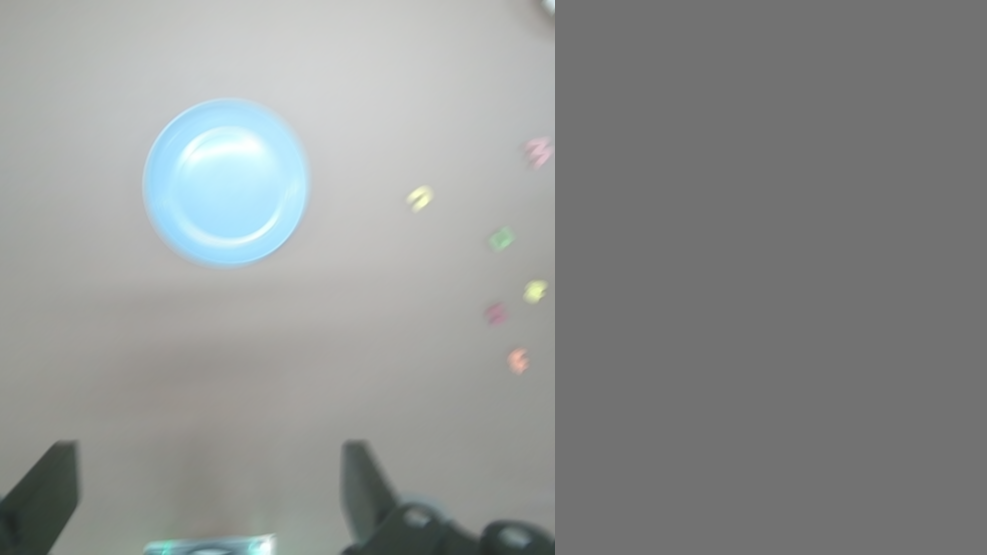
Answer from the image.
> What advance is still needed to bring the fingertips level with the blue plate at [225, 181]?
41.3 cm
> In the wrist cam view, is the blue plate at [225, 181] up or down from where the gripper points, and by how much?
up: 15.3 cm
